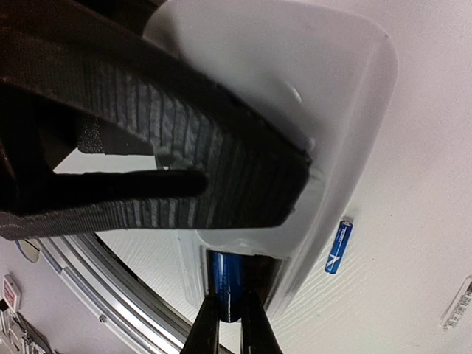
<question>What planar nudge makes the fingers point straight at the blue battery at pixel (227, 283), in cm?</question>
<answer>left 0.0 cm and up 2.0 cm</answer>
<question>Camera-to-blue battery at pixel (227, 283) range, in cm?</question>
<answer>approximately 8.1 cm</answer>
